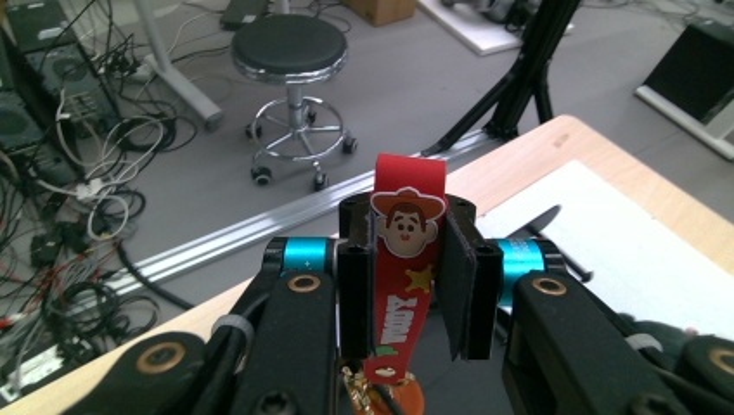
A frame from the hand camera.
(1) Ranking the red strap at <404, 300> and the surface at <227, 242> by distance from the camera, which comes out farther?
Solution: The surface at <227, 242> is the more distant one.
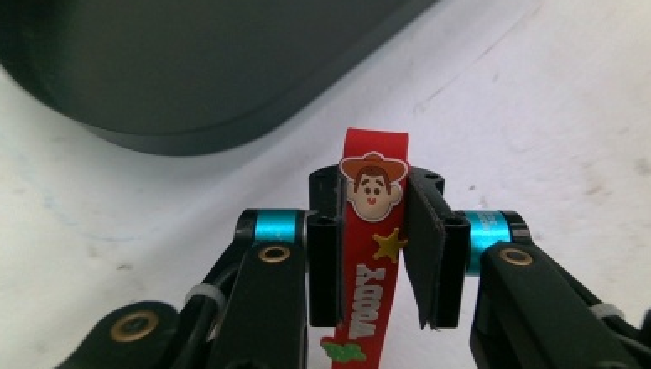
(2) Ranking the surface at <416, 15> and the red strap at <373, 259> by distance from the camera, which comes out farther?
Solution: The surface at <416, 15> is the more distant one.
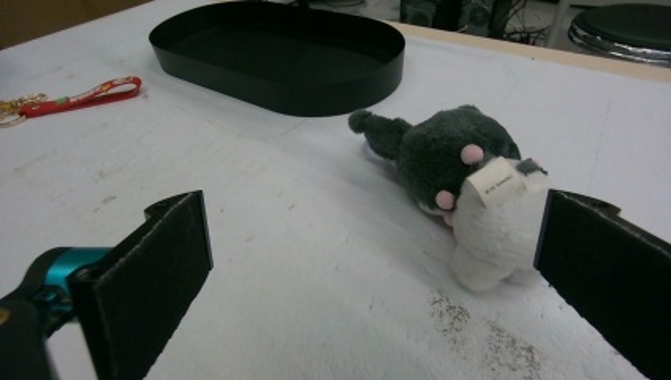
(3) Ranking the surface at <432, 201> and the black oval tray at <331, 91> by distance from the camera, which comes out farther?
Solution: The black oval tray at <331, 91> is the more distant one.
